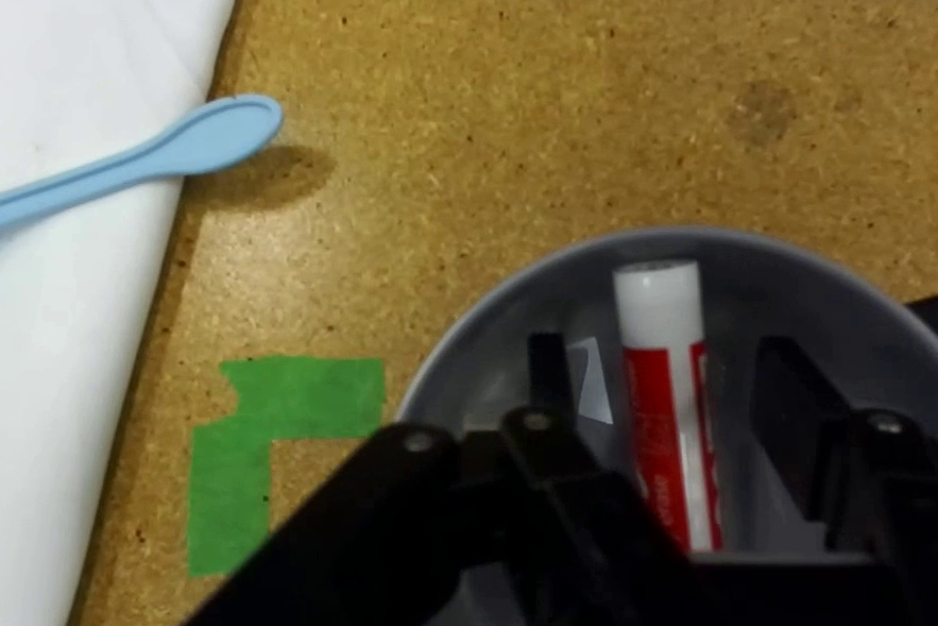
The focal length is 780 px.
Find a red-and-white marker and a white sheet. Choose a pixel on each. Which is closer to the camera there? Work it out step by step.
Red-and-white marker: at (657, 287), depth ≈ 15.1 cm
White sheet: at (38, 11), depth ≈ 23.6 cm
Compare the depths: 15.1 < 23.6
Answer: red-and-white marker
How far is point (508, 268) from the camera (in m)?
0.215
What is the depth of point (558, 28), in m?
0.227
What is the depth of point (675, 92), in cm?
22.1
